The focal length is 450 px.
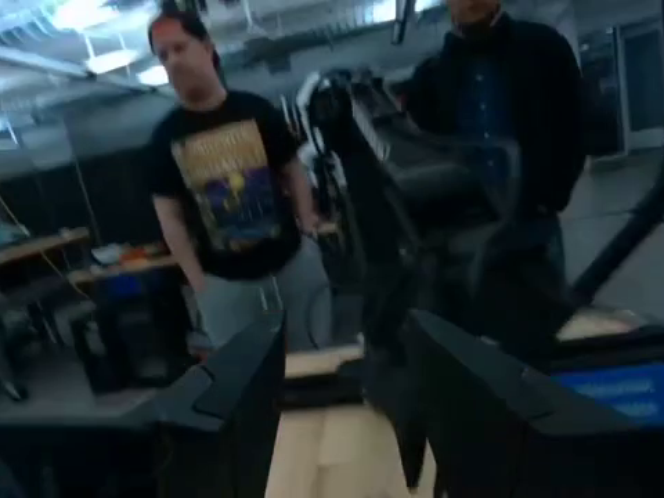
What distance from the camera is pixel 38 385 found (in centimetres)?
307.7

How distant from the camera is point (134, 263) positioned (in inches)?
110.78

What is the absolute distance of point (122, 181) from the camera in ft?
13.111

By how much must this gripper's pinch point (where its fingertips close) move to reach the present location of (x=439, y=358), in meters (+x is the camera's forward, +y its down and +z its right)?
(-0.023, 0.001, 0.016)

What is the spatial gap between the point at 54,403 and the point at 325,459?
292.8 centimetres

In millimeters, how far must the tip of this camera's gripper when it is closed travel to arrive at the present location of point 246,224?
1153

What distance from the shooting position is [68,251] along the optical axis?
361.6 cm

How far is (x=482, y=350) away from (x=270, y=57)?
4.520 m

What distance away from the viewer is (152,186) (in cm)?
119.2

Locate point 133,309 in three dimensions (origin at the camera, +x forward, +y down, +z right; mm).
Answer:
(2770, 381, -1259)

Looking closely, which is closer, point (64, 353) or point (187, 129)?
point (187, 129)

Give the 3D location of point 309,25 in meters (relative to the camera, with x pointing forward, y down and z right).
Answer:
(4.117, -2.056, -0.215)

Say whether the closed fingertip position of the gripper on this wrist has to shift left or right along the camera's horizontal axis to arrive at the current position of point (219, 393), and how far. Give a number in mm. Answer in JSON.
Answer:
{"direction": "left", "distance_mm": 21}

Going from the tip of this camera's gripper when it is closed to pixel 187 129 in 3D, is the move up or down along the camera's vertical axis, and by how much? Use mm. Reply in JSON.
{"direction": "up", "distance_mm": 334}

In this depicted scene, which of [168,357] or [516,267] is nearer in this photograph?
[516,267]

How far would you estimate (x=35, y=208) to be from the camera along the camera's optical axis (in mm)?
3779

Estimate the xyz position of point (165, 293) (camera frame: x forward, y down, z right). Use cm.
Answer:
(292.6, 29.9, -111.2)

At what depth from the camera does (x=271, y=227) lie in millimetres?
1247

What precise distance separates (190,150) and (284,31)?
3430mm

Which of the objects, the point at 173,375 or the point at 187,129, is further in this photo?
the point at 173,375

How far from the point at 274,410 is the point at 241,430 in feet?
0.084

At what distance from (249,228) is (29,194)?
11.532 feet

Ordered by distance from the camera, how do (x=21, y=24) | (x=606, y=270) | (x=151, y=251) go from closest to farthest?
(x=606, y=270), (x=151, y=251), (x=21, y=24)

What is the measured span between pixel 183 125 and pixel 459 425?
47.59 inches

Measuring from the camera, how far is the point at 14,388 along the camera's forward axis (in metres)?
2.934

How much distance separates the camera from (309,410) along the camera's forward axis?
0.633 meters

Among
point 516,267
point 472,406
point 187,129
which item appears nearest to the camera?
point 472,406
